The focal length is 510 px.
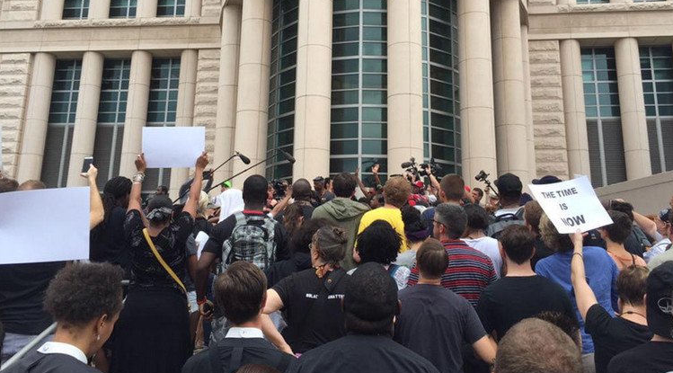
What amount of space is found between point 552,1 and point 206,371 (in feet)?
86.2

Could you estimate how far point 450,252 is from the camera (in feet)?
14.0

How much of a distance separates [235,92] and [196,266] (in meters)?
18.0

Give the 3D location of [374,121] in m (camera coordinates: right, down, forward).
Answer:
(1.32, -2.25, 17.60)

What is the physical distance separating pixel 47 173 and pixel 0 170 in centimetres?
2236

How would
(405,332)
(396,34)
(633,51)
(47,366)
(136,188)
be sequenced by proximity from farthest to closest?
1. (633,51)
2. (396,34)
3. (136,188)
4. (405,332)
5. (47,366)

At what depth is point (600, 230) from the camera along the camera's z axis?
491 centimetres

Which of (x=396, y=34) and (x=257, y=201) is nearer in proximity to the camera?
(x=257, y=201)

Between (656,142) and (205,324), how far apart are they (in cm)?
2403

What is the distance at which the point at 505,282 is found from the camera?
381 cm

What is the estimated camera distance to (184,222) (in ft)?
14.6

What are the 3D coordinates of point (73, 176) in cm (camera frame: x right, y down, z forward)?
(-1254, -47, 2414)

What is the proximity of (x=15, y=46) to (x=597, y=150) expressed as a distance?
95.2 ft

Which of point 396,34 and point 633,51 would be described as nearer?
point 396,34

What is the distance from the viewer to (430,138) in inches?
721

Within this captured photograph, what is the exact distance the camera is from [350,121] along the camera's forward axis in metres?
17.7

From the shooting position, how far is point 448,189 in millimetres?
6031

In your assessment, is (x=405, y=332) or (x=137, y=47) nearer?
(x=405, y=332)

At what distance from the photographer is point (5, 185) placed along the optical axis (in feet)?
16.1

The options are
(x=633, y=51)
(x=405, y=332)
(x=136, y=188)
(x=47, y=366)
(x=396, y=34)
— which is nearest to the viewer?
(x=47, y=366)

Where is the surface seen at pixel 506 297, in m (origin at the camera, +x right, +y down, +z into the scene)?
(1.25, 0.82, 3.70)

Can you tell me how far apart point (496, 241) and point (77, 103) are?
2518 centimetres

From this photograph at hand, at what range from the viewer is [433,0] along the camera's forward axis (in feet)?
62.9
